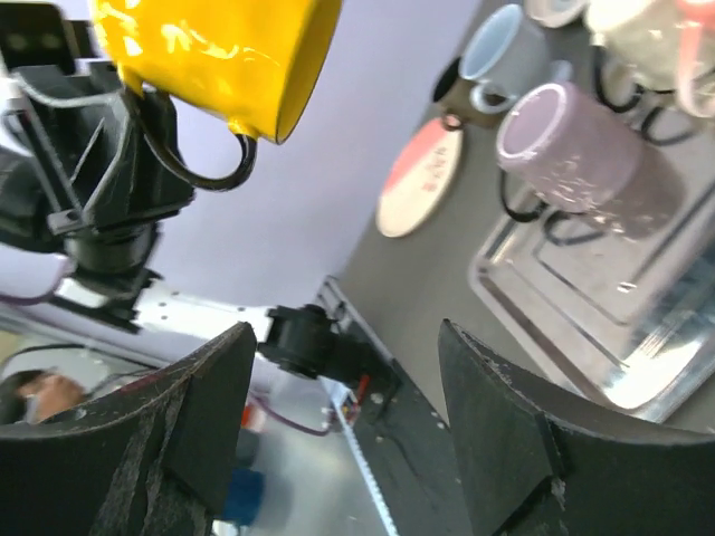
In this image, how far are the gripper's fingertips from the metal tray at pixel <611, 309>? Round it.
0.27 metres
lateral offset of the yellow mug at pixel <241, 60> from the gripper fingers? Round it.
Left: 0.04 metres
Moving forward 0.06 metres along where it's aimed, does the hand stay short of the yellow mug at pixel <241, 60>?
Yes
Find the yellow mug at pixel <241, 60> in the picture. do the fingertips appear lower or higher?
Lower
